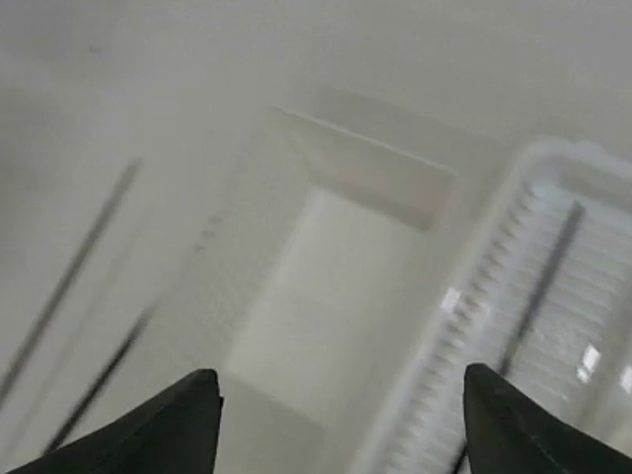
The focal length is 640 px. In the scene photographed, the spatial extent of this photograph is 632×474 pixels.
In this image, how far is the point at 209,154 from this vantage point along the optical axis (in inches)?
18.81

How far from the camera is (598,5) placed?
408 millimetres

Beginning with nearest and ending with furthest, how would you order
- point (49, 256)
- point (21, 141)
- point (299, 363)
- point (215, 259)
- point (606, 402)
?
1. point (606, 402)
2. point (215, 259)
3. point (299, 363)
4. point (49, 256)
5. point (21, 141)

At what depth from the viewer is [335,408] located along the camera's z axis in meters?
0.386

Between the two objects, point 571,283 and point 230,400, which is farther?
point 230,400

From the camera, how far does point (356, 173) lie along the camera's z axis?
38.8cm

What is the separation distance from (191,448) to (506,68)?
0.360 meters

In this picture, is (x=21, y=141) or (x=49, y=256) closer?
(x=49, y=256)

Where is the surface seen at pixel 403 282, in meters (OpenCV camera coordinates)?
(0.055, 0.028, 0.395)

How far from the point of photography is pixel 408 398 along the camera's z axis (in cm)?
34.2

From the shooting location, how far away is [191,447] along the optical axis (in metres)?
0.125

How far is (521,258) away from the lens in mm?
372

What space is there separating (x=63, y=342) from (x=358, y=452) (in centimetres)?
25.1

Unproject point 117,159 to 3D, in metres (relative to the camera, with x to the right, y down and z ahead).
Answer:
(-0.151, -0.058, 0.506)

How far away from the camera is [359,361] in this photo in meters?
0.390

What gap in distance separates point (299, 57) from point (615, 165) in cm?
23.8

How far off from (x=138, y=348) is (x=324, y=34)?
0.848 ft

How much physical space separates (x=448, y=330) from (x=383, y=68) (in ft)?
0.635

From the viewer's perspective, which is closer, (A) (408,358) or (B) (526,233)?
(A) (408,358)

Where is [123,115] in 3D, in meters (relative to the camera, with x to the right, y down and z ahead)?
(-0.148, -0.093, 0.516)

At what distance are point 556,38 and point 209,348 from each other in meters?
0.298

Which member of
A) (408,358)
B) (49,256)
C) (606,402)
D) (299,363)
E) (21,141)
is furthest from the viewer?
(21,141)

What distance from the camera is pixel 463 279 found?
0.345 m
